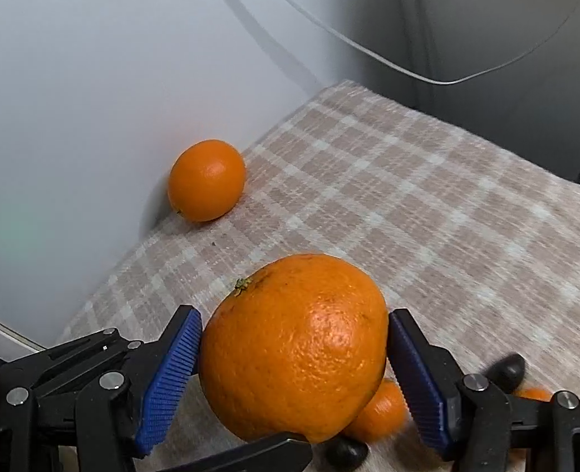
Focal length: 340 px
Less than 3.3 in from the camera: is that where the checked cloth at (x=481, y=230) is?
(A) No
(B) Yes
A
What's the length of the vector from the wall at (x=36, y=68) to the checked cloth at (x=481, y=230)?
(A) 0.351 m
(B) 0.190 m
A
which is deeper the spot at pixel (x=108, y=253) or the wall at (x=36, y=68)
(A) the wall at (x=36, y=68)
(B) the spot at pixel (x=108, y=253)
B
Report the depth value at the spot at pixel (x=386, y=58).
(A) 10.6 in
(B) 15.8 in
B
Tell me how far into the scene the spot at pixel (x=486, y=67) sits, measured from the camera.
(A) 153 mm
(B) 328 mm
B
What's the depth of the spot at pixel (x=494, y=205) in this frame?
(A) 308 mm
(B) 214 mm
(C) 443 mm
B
